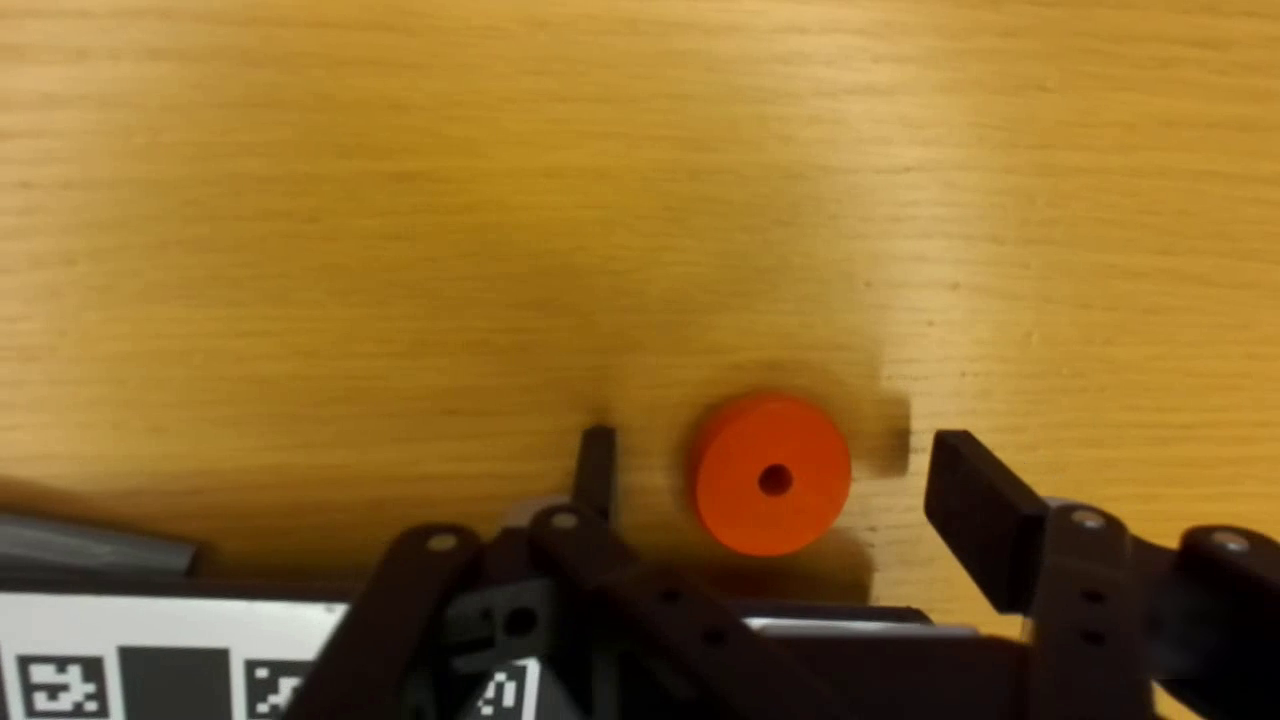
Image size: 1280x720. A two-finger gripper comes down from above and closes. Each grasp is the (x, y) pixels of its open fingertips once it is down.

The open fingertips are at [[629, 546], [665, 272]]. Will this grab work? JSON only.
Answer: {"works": false, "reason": "misses"}

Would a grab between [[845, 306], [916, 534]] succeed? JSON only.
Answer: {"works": false, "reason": "misses"}

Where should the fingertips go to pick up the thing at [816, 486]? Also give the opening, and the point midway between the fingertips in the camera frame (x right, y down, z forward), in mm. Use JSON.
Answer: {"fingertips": [[657, 542], [868, 388]], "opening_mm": 60, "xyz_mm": [27, 23, 168]}

